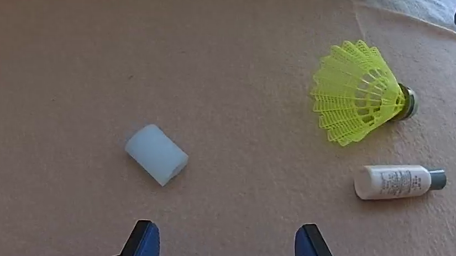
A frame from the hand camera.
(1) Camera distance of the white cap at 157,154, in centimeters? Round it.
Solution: It's 17 centimeters away.
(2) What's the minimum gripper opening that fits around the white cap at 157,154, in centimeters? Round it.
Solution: Looks like 2 centimeters.
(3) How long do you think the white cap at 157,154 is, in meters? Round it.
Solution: My estimate is 0.03 meters.
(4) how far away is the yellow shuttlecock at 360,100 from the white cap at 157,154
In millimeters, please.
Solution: That's roughly 118 millimeters.
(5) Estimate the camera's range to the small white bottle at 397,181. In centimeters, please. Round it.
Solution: Estimated at 19 centimeters.
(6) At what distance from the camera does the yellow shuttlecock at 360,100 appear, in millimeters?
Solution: It's about 187 millimeters away.
